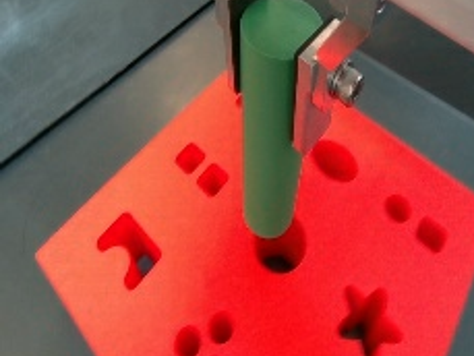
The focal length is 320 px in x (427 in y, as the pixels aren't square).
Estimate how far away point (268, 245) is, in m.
0.241
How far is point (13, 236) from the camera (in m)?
0.273
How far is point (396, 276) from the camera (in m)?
0.206
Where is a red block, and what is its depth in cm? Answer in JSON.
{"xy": [344, 321], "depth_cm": 19.9}
